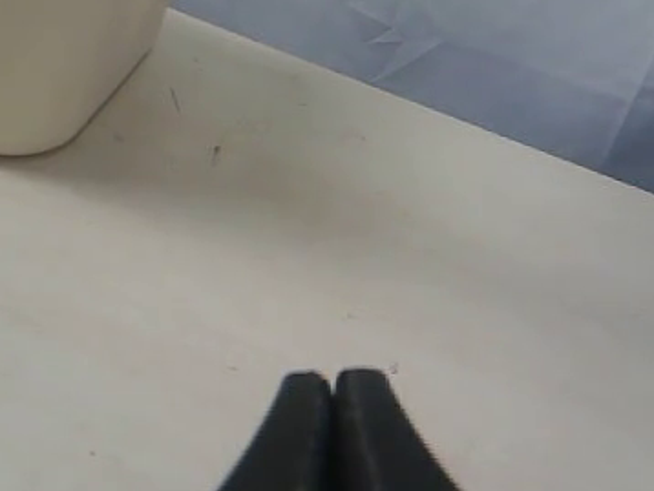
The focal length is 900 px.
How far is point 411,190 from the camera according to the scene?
57.3 cm

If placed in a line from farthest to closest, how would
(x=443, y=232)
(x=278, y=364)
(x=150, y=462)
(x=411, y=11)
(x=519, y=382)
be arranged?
(x=411, y=11), (x=443, y=232), (x=519, y=382), (x=278, y=364), (x=150, y=462)

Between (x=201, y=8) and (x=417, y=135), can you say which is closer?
(x=417, y=135)

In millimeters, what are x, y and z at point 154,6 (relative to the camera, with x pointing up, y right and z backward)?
(144, -104, -537)

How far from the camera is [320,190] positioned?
0.535 m

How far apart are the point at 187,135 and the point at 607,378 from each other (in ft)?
0.899

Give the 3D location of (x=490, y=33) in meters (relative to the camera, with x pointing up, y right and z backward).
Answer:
(0.185, 0.143, -0.776)

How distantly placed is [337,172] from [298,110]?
7.4 centimetres

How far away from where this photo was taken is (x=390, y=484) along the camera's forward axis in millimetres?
88

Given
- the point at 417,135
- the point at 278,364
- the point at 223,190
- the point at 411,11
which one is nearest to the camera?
the point at 278,364

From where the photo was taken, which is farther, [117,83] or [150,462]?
[117,83]

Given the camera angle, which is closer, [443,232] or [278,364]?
[278,364]

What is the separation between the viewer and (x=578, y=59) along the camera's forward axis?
0.774 metres

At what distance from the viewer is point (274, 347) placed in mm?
411

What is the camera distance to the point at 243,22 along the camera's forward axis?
0.818 metres

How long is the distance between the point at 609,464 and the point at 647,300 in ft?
0.545

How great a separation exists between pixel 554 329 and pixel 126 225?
0.237 meters

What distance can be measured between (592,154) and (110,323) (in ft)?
1.823

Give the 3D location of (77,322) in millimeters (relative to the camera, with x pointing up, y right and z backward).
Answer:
(-32, -105, -383)

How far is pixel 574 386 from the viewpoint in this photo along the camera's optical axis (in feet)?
1.522

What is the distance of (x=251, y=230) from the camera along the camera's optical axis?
479mm

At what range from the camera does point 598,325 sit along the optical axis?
518mm

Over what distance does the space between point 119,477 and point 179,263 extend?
130mm
